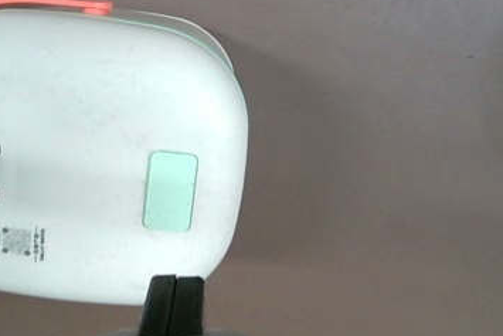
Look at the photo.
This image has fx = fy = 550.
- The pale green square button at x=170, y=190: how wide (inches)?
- 1.0 inches.
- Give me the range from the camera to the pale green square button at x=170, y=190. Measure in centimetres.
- 28.5 centimetres.
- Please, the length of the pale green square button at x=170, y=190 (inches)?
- 1.7 inches.
